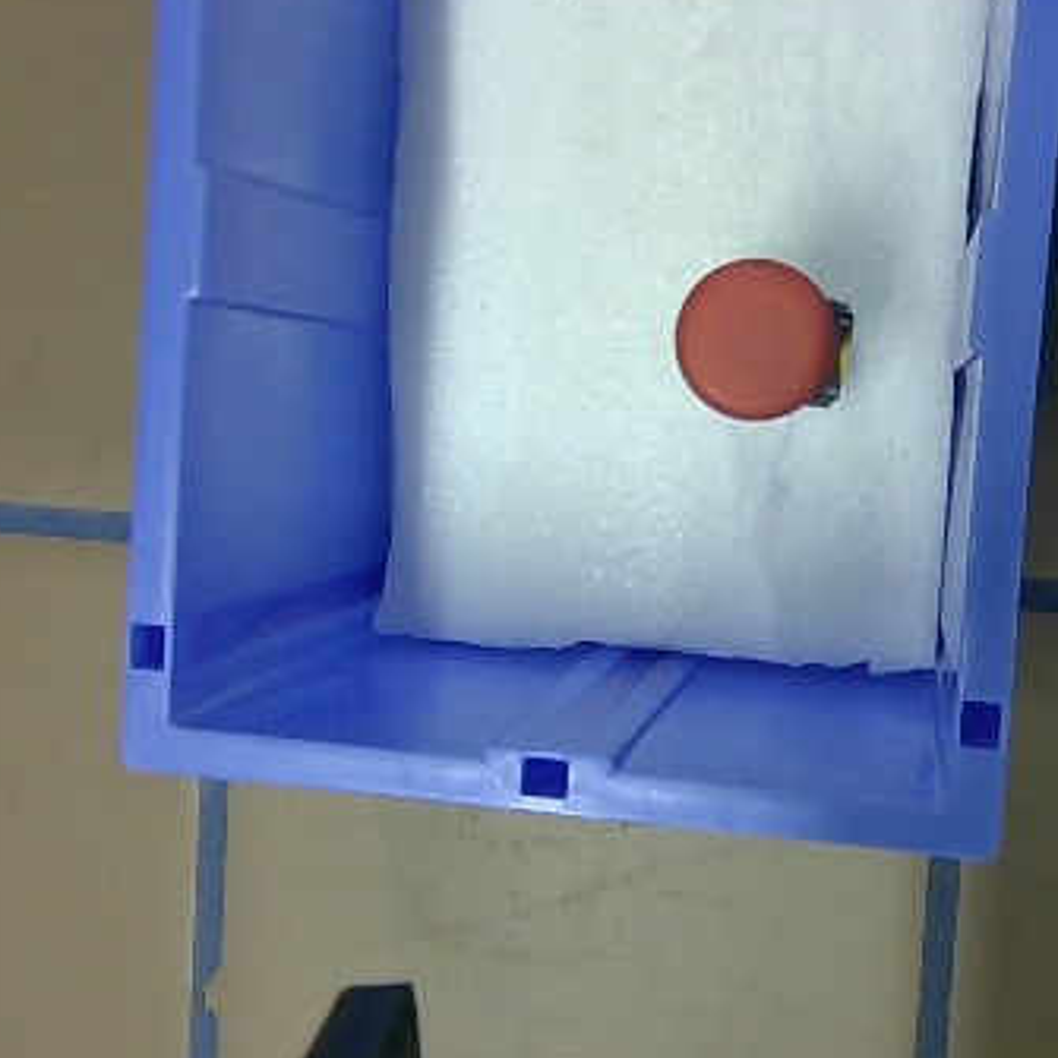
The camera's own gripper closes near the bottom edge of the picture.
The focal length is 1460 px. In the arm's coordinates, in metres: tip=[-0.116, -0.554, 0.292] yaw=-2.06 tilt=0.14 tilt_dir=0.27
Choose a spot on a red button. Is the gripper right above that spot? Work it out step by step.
Red button: at (756, 326)
Going straight down, the gripper lands at: (884, 687)
Error right in the image ≈ -0.027 m
Error up in the image ≈ 0.095 m
Image right, in the arm's axes = (cos(yaw), sin(yaw)) = (cos(-2.06), sin(-2.06)) = (-0.470, -0.883)
Image up, in the arm's axes = (-sin(yaw), cos(yaw)) = (0.883, -0.470)
Move = error right × image right + error up × image up = -0.027 × (-0.470, -0.883) + 0.095 × (0.883, -0.470) = (0.097, -0.021) m
Target = tip + move = (-0.116, -0.554) + (0.097, -0.021) = (-0.019, -0.575) m
Distance to move = √(0.097² + (-0.021)²) = 0.099 m
Lined up (within 0.02 m)? 0.099 ≥ 0.02, so no
